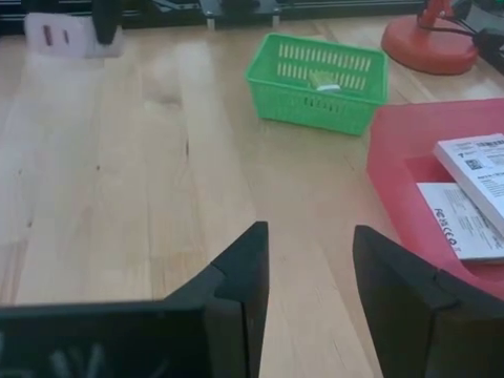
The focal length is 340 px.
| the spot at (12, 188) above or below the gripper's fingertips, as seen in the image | Above. |
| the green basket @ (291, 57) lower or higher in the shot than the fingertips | Higher. |
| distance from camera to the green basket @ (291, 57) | 44 centimeters. |
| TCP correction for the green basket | 1 centimeter to the left / 6 centimeters up. |
